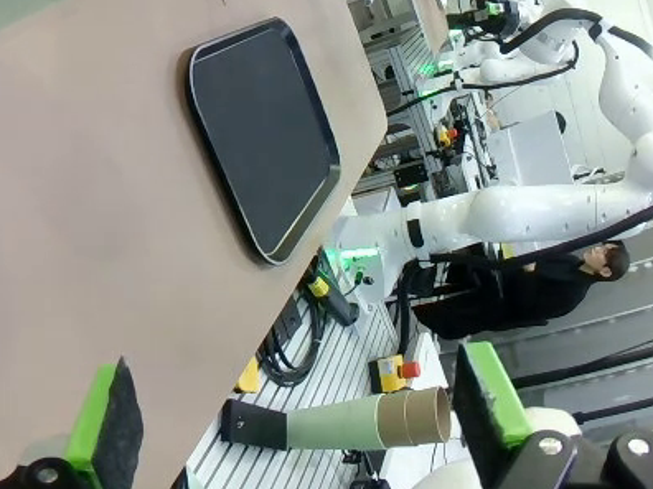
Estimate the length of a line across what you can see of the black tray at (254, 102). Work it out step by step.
Physical size ≈ 27.3 cm
Edge pixels: (228, 36), (305, 229)
Apparent size = √((305 - 228)² + (229 - 36)²) = 208 px
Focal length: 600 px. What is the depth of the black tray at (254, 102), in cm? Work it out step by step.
Depth = focal length × physical size / apparent size = 600 × 27.3 / 208 = 78.8 cm
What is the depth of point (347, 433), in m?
0.809
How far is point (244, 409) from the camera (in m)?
0.786
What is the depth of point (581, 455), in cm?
9.2
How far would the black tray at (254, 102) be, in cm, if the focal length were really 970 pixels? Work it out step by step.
Depth = focal length × physical size / apparent size = 970 × 27.3 / 208 = 127.3 cm
